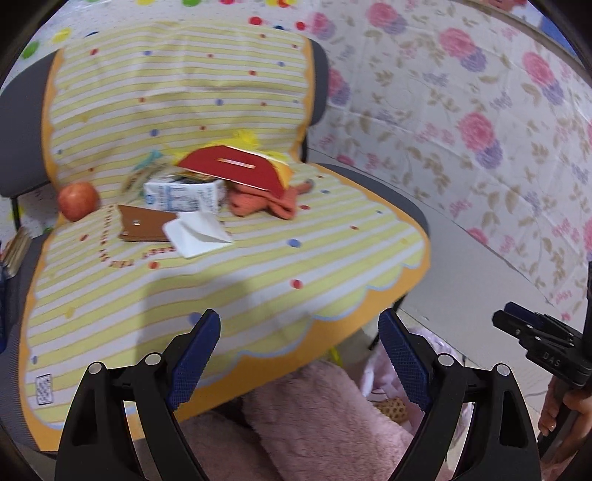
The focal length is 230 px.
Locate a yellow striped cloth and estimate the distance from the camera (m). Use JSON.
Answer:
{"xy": [229, 281], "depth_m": 0.200}

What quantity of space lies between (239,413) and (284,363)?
18.8cm

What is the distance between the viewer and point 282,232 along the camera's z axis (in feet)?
0.90

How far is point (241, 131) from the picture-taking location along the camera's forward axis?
1.359 feet

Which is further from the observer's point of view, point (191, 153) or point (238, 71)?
point (238, 71)

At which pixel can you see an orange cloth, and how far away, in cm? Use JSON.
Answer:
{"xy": [266, 200], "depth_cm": 28.4}

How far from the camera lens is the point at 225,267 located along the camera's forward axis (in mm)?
208

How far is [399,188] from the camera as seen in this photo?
0.64 meters

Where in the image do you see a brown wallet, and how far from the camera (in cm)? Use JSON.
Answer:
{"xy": [143, 224], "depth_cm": 21.4}

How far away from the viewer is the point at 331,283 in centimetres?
22.8

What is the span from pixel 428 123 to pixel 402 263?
48.2 centimetres

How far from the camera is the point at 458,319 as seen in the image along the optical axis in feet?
2.08

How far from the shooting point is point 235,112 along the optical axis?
38.3 cm

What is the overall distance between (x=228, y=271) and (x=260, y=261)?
34 mm

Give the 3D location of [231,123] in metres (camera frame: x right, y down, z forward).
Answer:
(-0.134, -0.260, 0.393)

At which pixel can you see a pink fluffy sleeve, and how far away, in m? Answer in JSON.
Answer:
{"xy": [303, 418], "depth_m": 0.206}

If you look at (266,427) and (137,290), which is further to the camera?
(266,427)

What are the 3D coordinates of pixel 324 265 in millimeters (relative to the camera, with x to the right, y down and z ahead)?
(28, 14, 240)

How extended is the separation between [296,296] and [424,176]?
57.7cm

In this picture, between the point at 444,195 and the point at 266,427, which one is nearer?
the point at 266,427

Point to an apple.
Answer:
[78,200]

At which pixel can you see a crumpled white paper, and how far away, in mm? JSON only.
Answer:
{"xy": [196, 233], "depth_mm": 215}

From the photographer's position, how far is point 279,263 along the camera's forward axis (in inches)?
9.00
